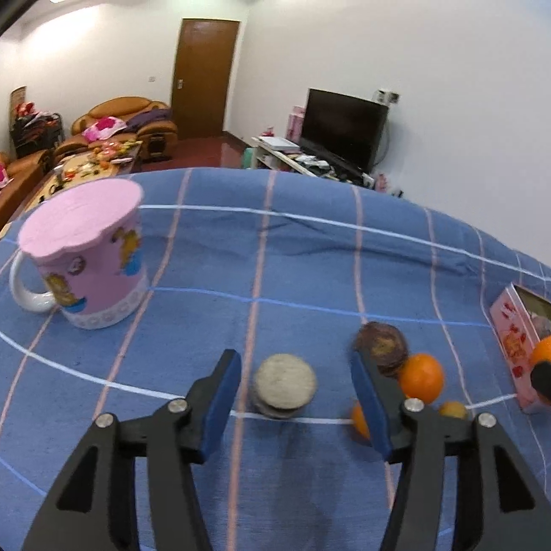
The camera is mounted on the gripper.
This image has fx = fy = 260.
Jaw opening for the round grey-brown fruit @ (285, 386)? The round grey-brown fruit @ (285, 386): about 33 mm.
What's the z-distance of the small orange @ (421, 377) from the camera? 150 mm, roughly.
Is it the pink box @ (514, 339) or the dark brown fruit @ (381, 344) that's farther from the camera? The pink box is further away.
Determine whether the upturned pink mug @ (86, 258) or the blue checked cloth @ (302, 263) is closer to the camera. The upturned pink mug is in front.
